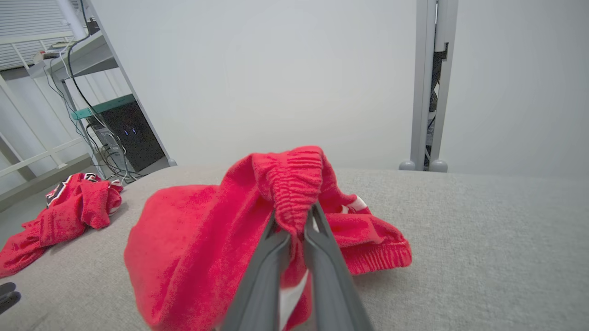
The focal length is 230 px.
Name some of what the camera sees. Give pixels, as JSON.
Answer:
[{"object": "waistband", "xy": [292, 184]}]

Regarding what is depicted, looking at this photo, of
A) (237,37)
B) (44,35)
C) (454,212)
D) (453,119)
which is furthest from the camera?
(44,35)

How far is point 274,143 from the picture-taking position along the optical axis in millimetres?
684

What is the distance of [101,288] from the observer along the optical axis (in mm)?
232

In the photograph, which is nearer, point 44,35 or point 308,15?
point 308,15

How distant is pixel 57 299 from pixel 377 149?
605 mm

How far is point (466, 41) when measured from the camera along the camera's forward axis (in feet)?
1.292

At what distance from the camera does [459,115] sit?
45.8 centimetres

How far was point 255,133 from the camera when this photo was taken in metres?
0.692

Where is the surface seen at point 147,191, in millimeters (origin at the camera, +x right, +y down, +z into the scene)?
(-285, 54, 443)

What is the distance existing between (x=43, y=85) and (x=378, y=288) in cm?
228.8

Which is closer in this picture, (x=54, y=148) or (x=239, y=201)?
(x=239, y=201)

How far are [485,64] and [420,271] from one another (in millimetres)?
422

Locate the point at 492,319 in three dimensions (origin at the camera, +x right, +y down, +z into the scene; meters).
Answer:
(0.130, 0.102, 0.141)

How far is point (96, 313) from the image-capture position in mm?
207

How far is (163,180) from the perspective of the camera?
474mm

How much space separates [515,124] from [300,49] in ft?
1.510

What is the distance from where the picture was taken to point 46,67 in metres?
0.924
